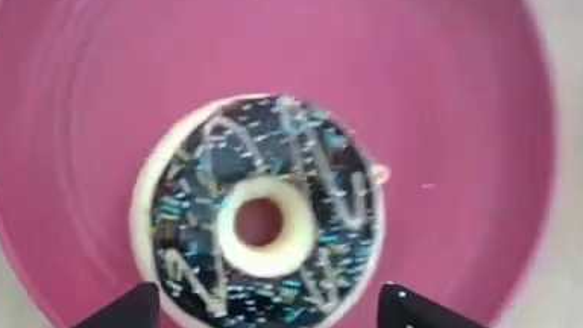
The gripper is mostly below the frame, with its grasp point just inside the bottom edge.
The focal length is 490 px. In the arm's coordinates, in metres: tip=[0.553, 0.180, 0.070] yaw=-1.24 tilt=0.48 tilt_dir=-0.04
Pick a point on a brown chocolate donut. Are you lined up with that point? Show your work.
Brown chocolate donut: at (260, 223)
Going straight down, the gripper lands at: (229, 307)
Error right in the picture ≈ 0.011 m
Error up in the picture ≈ 0.026 m
Picture right, in the arm's axes = (cos(yaw), sin(yaw)) = (cos(-1.24), sin(-1.24)) = (0.325, -0.946)
Picture up, in the arm's axes = (-sin(yaw), cos(yaw)) = (0.946, 0.325)
Move = error right × picture right + error up × picture up = 0.011 × (0.325, -0.946) + 0.026 × (0.946, 0.325) = (0.028, -0.002) m
New position = tip + move = (0.553, 0.180) + (0.028, -0.002) = (0.581, 0.178) m
Distance to move = √(0.028² + (-0.002)²) = 0.028 m
Lined up (within 0.02 m)? 0.028 ≥ 0.02, so no
